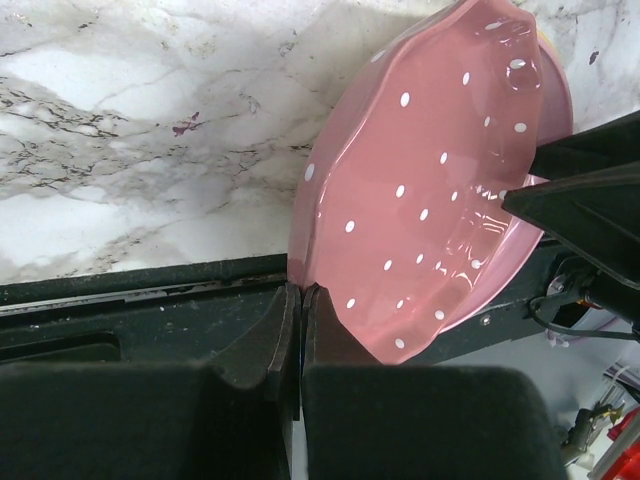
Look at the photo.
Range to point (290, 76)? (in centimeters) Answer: 19.1
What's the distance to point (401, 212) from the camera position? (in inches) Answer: 8.6
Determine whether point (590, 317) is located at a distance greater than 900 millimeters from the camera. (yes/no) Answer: no
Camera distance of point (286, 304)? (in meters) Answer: 0.118
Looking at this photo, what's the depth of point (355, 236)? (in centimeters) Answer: 20.0
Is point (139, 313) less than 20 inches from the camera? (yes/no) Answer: yes
